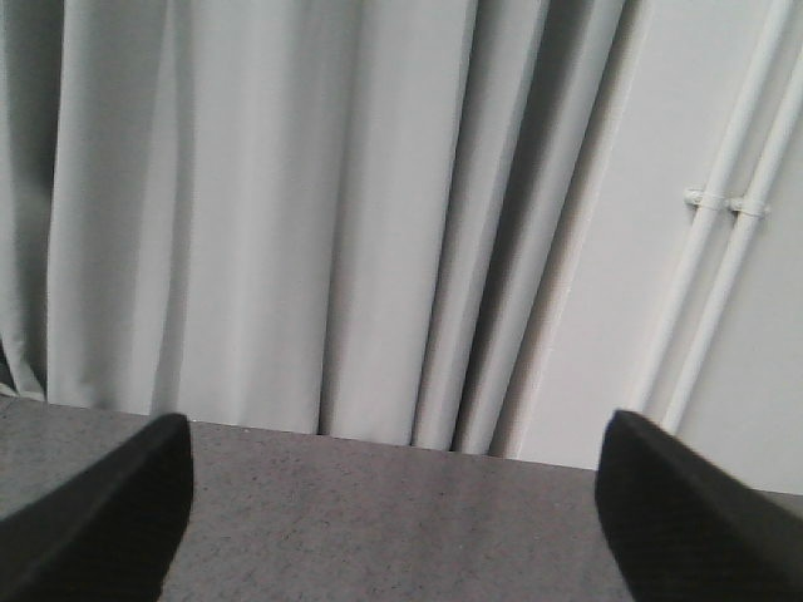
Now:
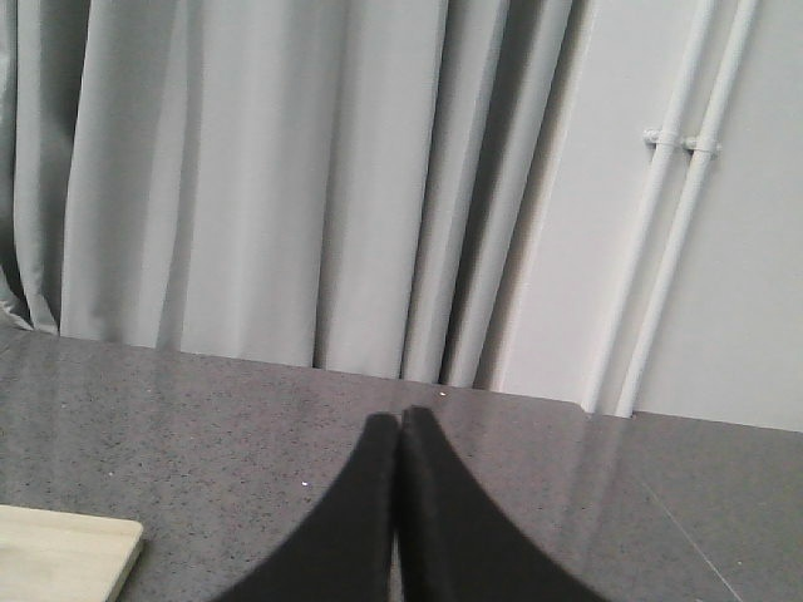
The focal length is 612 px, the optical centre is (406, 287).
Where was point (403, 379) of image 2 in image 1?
[415, 445]
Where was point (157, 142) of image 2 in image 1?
[150, 197]
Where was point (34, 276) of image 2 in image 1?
[16, 345]
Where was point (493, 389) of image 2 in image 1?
[511, 456]
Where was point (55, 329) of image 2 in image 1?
[42, 396]
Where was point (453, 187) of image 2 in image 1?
[474, 250]
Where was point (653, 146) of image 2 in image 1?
[694, 207]
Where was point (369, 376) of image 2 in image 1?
[378, 444]
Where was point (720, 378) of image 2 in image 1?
[752, 445]
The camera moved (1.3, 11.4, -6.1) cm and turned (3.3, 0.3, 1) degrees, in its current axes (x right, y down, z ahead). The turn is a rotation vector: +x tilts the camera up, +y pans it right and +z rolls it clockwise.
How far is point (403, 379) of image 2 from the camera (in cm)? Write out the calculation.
In image 1: (415, 445)
Lens distortion: small
With the camera's turn undone = (415, 445) rotated by (-3.3, -0.3, -1) degrees = (415, 483)
Parallax in y = 483 - 379 = 104 px
Pixels from centre = 483 - 287 = 196 px
Depth = (focal length * move down - pixels from centre * move ahead) / parallax = (612 * 11.4 - 196 * (-6.1)) / 104 = (6976.8 - (-1195.6)) / 104 = 8172.4 / 104 = 78.6 cm
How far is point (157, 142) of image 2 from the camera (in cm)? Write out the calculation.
In image 1: (150, 197)
Lens distortion: small
With the camera's turn undone = (150, 197) rotated by (-3.3, -0.3, -1) degrees = (147, 237)
Parallax in y = 237 - 142 = 95 px
Pixels from centre = 237 - 287 = -50 px
Depth = (focal length * move down - pixels from centre * move ahead) / parallax = (612 * 11.4 - (-50) * (-6.1)) / 95 = (6976.8 - 305) / 95 = 6671.8 / 95 = 70.2 cm
